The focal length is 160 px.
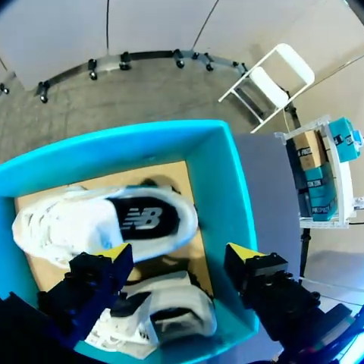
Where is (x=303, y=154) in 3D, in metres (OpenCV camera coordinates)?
(0.930, -0.219, 0.951)

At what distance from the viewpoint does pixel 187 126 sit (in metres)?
0.145

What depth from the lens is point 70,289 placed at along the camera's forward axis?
0.159 feet

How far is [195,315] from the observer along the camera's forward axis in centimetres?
14.8

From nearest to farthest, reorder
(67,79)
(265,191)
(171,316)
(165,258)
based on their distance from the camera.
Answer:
(171,316) < (165,258) < (265,191) < (67,79)

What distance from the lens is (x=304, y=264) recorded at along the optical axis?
1247 mm

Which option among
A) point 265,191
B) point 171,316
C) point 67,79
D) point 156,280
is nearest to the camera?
point 171,316

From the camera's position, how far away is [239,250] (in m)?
0.095

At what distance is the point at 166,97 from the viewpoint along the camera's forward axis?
3.874 ft

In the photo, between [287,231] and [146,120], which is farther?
[146,120]

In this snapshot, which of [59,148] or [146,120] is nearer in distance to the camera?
[59,148]

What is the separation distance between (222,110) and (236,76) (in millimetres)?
658

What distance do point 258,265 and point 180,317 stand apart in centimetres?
15.1

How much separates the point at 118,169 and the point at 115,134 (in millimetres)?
115

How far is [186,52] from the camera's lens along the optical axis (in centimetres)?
126.5

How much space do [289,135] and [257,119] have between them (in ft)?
1.531

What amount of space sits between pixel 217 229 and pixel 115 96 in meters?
1.272

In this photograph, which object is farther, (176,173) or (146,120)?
(146,120)

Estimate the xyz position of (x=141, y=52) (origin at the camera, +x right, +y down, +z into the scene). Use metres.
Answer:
(-0.367, -1.203, 1.076)

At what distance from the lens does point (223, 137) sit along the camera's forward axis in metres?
0.161

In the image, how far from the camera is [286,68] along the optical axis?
1183 mm

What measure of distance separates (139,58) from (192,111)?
2.634ft

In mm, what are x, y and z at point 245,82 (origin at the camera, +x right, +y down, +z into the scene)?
(747, -1172, 1518)
